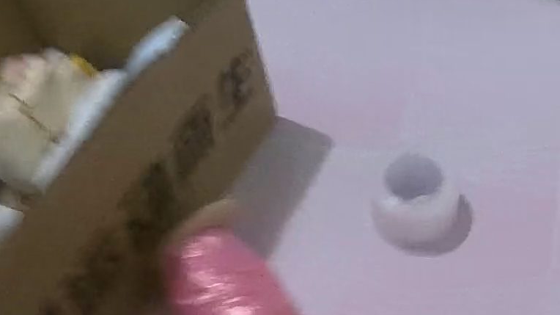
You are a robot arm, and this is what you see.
Would a small pan to the left move the small white cap located at column 417, row 204 closer to the edge of the picture? yes
If the cardboard box located at column 149, row 175 were slid sideways to the nearer side edge of the photo, which edge would it reach, right or left? left
